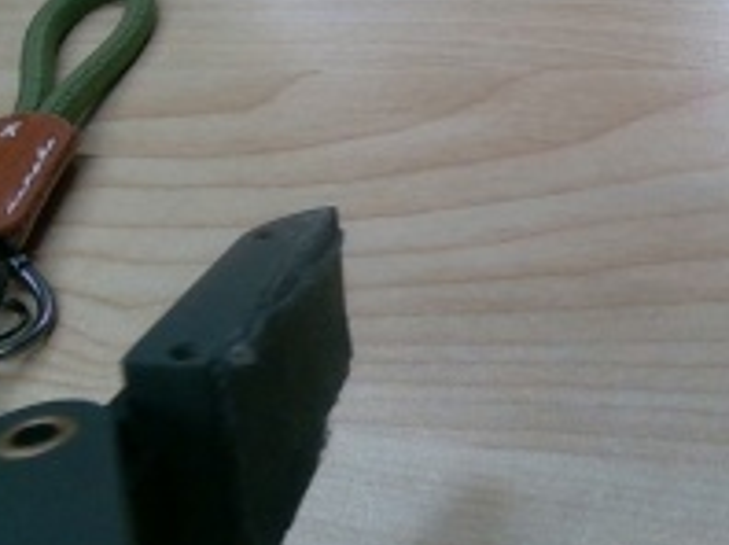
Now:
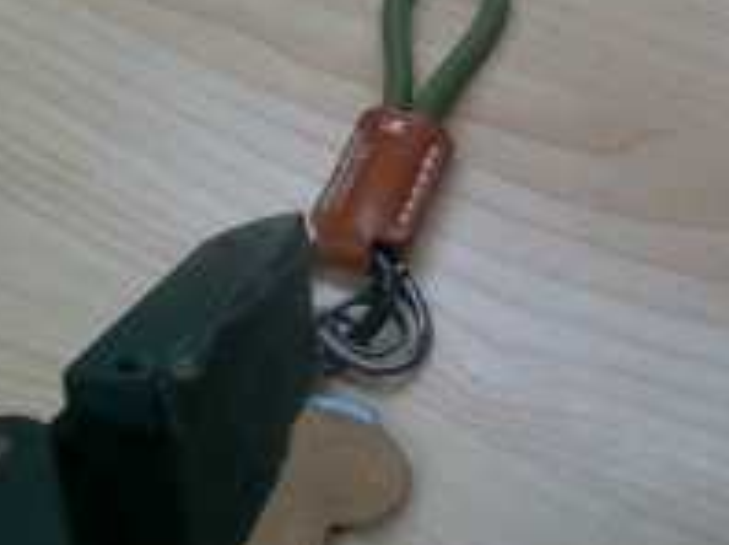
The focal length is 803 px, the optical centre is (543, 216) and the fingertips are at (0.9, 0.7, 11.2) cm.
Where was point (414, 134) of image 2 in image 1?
[29, 131]
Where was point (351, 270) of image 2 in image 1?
out of view
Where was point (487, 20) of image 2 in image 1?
[129, 31]
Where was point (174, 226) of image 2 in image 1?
out of view
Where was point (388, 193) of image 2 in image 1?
out of view
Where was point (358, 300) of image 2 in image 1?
out of view
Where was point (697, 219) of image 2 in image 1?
[341, 133]
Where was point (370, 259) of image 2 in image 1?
out of view
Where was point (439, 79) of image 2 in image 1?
[64, 86]
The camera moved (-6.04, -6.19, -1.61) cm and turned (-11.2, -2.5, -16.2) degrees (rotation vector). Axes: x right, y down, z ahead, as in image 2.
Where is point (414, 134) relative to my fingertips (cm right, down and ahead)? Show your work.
Same point in image 1: (29, 131)
Lens distortion: small
Corrected for the turn = (29, 131) rotated by (11.2, 2.5, 16.2) degrees = (116, -170)
Parallax in y = -170 - 134 = -304 px
Pixels from centre = -170 - 216 = -386 px
Depth = (focal length * move down - pixels from centre * move ahead) / parallax = (803 * (-6.19) - (-386) * (-1.61)) / (-304) = (-4970.57 - 621.46) / (-304) = -5592.03 / (-304) = 18.4 cm
Right of the camera = (x - centre x) * depth / focal length = (414 - 543) * 18.4 / 803 = -3.0 cm
Down from the camera = (y - centre y) * depth / focal length = (134 - 216) * 18.4 / 803 = -1.9 cm
From the fingertips = (right, down, depth) - fingertips = (-3.0, -1.9, 18.4) - (0.9, 0.7, 11.2) = (-3.9, -2.6, 7.2) cm
Between the fingers? no
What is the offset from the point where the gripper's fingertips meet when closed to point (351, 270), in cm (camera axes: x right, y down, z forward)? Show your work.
Same point in image 1: out of view, so can't triangulate
Depth ~ 17.3 cm
Right of the camera = (x - centre x) * depth / focal length = (351 - 543) * 17.3 / 803 = -4.1 cm
Down from the camera = (y - centre y) * depth / focal length = (270 - 216) * 17.3 / 803 = 1.2 cm
From the fingertips = (right, down, depth) - fingertips = (-4.1, 1.2, 17.3) - (0.9, 0.7, 11.2) = (-5.0, 0.5, 6.1) cm
Between the fingers? no
